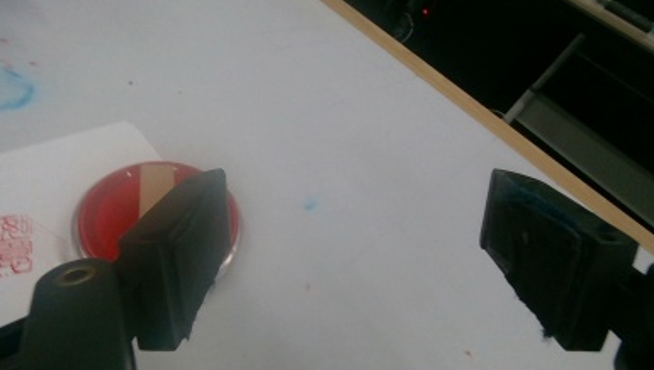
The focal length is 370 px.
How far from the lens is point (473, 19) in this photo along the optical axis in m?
1.625

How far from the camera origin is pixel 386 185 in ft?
0.946

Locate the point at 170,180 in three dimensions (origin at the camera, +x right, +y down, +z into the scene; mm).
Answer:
(-74, -2, 174)

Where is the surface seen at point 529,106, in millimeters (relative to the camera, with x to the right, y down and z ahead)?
(841, -329, 1524)

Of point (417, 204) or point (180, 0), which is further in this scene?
point (180, 0)

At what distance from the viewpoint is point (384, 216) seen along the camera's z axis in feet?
0.870

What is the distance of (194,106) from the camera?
27.1 cm

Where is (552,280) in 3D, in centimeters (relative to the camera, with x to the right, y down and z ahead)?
(4.6, 2.0, 7.5)

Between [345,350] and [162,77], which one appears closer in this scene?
[345,350]

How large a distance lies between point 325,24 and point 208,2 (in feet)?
0.459

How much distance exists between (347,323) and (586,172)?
163.5cm

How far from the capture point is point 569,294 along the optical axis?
70mm

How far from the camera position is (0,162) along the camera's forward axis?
7.48 inches

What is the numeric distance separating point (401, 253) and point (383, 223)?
2.5 cm

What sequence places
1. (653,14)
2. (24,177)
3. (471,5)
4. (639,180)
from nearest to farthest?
(24,177), (653,14), (639,180), (471,5)

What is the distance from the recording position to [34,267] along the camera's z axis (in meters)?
0.164

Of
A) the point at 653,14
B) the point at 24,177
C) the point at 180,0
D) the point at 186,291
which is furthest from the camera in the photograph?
the point at 653,14

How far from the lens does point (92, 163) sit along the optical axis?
0.208 meters

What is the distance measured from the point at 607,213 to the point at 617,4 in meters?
1.029

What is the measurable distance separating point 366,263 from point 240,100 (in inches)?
6.37

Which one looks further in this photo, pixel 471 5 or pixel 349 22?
pixel 471 5

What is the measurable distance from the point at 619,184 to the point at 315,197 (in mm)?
1618

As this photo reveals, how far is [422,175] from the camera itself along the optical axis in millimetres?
314
